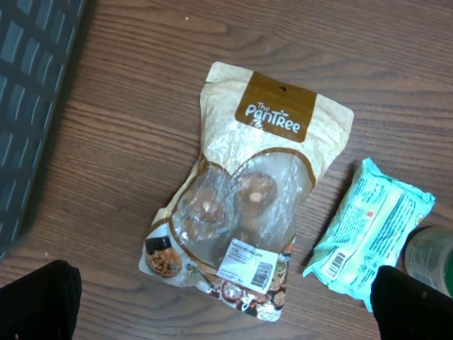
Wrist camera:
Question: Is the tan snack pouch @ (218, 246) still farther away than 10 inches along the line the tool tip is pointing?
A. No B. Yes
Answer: A.

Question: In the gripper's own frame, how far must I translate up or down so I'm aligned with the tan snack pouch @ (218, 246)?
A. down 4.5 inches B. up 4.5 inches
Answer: A.

